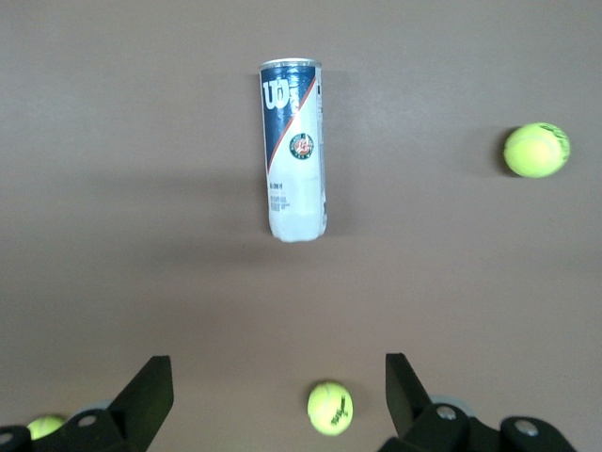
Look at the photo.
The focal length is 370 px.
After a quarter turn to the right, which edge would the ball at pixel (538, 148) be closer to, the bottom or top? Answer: Bottom.
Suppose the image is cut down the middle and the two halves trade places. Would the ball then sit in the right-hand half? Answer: No.
